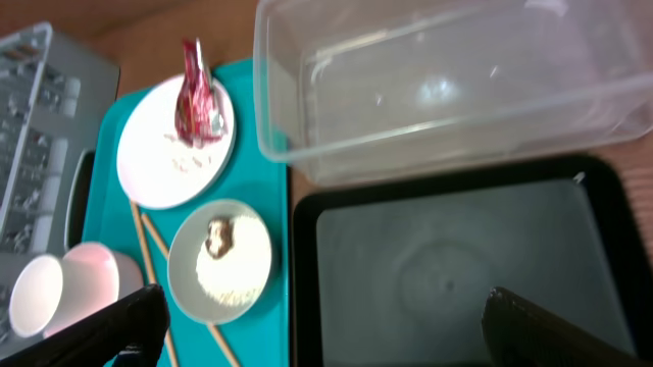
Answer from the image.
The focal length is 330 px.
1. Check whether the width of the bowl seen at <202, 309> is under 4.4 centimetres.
no
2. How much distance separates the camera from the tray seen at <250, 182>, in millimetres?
Close to 396 millimetres.
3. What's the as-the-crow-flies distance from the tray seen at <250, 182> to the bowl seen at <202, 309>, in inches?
approx 5.8 inches
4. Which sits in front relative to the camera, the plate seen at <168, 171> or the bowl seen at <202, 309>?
That would be the bowl.
